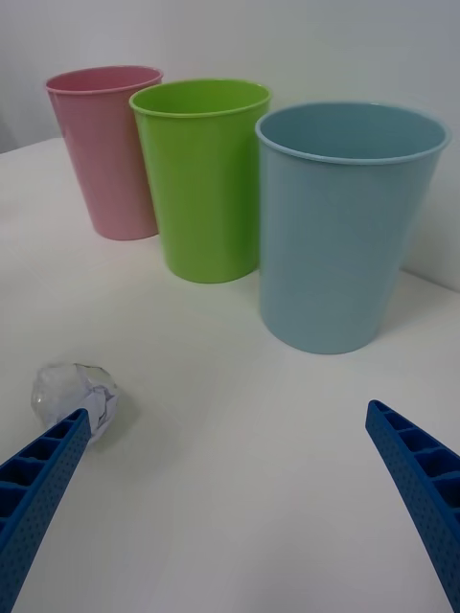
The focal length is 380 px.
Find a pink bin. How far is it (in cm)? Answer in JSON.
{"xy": [98, 126], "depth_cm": 49.5}
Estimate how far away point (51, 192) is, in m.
0.773
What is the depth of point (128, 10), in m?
0.642
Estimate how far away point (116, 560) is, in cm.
28.6
